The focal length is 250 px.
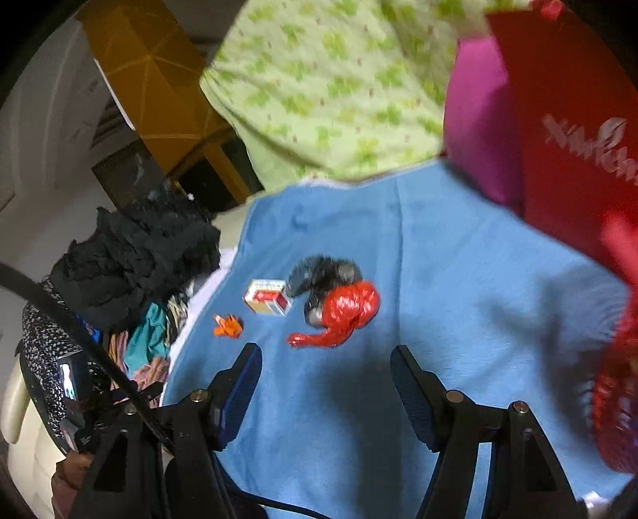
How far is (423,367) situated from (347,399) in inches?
3.62

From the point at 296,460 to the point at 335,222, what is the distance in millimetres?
501

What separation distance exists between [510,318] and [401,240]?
233 millimetres

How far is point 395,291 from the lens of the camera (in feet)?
1.088

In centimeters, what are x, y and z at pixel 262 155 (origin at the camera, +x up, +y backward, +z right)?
(59.3, -102.4, -28.9)

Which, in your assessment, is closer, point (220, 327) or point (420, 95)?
point (220, 327)

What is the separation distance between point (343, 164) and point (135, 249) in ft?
2.581

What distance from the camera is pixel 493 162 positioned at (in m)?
0.306

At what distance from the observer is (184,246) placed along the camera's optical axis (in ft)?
2.167

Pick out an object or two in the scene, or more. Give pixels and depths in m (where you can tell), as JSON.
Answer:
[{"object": "red mesh basket", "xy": [617, 399]}, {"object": "magenta pillow", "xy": [479, 120], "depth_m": 0.287}, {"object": "green flowered quilt", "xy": [331, 84], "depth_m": 0.723}, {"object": "red paper bag", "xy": [574, 132]}]

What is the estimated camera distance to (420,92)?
2.060 feet

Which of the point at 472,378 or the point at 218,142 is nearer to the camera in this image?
the point at 472,378

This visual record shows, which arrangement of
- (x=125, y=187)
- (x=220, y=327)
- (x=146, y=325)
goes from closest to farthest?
(x=220, y=327) < (x=146, y=325) < (x=125, y=187)

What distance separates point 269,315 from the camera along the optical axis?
1.475 ft

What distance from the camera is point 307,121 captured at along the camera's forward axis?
81.8 centimetres

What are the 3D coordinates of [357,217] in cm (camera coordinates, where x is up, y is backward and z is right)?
(14.6, -54.4, 7.7)

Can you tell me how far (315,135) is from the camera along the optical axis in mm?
809

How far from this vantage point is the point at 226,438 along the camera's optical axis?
0.223 feet
